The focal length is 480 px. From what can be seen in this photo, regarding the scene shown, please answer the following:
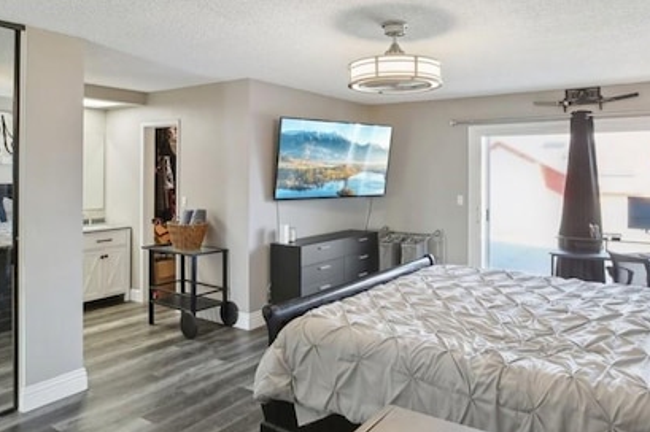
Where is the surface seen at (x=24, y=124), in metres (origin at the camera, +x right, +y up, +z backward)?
(-1.85, 0.59, -3.21)

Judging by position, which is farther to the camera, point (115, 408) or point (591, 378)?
point (115, 408)

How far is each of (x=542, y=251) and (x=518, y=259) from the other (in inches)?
11.8

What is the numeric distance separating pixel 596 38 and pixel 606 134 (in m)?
2.01

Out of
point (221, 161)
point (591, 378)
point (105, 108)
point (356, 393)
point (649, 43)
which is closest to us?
point (591, 378)

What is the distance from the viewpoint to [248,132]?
15.4 ft

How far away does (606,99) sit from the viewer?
4.45 meters

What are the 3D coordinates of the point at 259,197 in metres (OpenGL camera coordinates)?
(-0.62, 0.20, -4.86)

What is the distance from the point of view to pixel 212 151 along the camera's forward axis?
504cm

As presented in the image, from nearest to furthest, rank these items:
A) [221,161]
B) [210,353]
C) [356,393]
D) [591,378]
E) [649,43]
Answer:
1. [591,378]
2. [356,393]
3. [649,43]
4. [210,353]
5. [221,161]

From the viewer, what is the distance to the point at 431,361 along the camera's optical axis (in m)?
2.09

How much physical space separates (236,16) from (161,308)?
3740 mm

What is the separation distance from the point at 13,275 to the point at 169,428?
1373mm

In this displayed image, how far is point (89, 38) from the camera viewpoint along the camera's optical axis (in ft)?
11.1

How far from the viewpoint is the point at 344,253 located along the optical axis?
17.5 feet

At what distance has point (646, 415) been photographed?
62.2 inches

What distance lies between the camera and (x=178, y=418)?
3145 millimetres

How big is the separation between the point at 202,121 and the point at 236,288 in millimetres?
1741

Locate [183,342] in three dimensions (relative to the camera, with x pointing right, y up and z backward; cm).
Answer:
(-121, -109, -451)

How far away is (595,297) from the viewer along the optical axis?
112 inches

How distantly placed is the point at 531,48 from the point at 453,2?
3.81ft

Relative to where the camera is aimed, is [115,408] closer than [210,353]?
Yes

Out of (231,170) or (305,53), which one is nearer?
(305,53)
